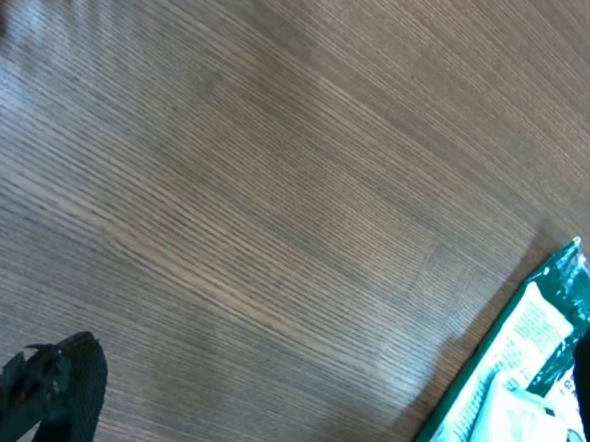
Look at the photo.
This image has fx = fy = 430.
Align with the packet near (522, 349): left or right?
right

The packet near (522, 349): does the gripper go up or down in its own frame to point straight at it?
down

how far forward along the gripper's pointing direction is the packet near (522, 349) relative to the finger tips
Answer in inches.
6.0

